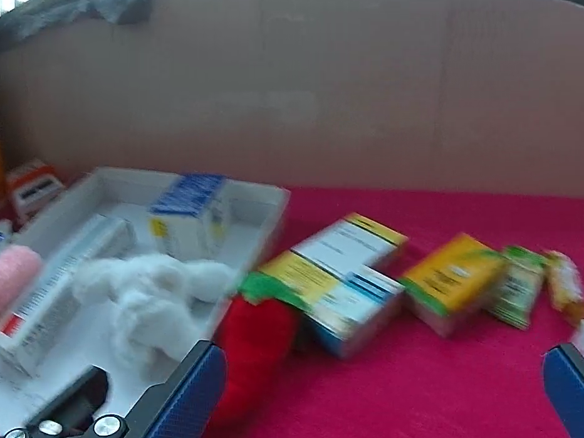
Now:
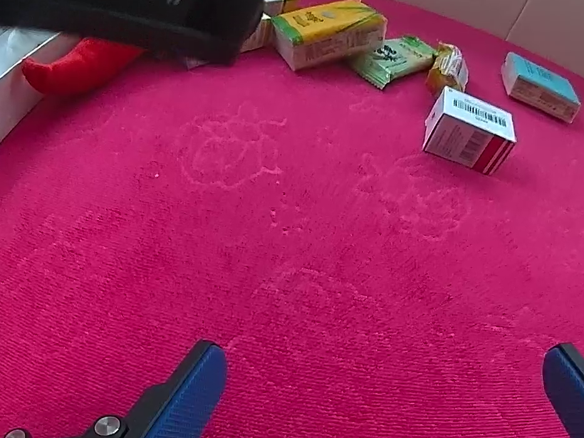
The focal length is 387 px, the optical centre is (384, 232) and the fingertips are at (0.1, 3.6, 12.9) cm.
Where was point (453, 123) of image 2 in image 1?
out of view
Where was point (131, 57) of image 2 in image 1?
[279, 360]
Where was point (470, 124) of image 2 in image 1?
out of view
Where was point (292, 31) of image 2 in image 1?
[434, 302]
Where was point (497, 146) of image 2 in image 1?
out of view
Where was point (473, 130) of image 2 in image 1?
out of view
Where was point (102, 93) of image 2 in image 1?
[266, 410]
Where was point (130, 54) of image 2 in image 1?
[276, 357]
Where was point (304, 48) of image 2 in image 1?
[450, 317]
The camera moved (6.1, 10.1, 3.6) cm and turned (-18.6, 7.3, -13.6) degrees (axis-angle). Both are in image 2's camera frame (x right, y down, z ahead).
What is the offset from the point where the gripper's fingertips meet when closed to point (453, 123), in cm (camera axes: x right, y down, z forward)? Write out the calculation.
Same point in image 1: out of view, so can't triangulate
Depth by eye: about 21.9 cm
Right of the camera: about 4.1 cm
Down from the camera: about -6.4 cm
From the fingertips = (right, down, depth) - fingertips = (4.1, -6.4, 21.9) - (0.1, 3.6, 12.9) = (4.0, -10.0, 9.0) cm
Would closing now pinch that exact spot? no
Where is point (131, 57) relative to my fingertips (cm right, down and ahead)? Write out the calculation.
Same point in image 1: (279, 360)
Lens distortion: too large to triangulate
Depth by eye: about 19.3 cm
Right of the camera: about -16.4 cm
Down from the camera: about -11.4 cm
From the fingertips = (right, down, depth) - fingertips = (-16.4, -11.4, 19.3) - (0.1, 3.6, 12.9) = (-16.5, -15.0, 6.4) cm
Would closing now pinch that exact spot? no
